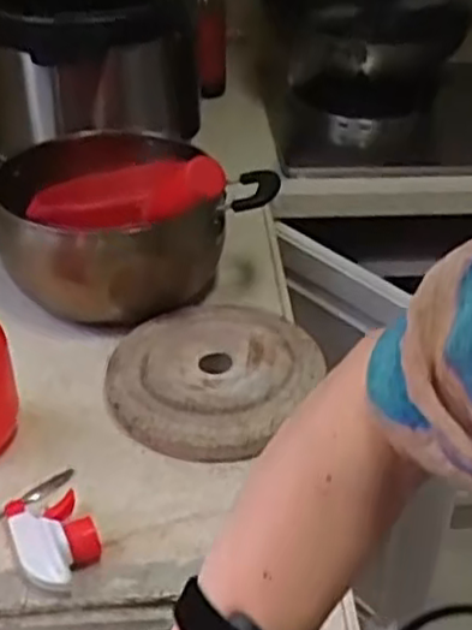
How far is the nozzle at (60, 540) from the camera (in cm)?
65.4
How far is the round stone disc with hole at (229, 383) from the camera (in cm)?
83.8
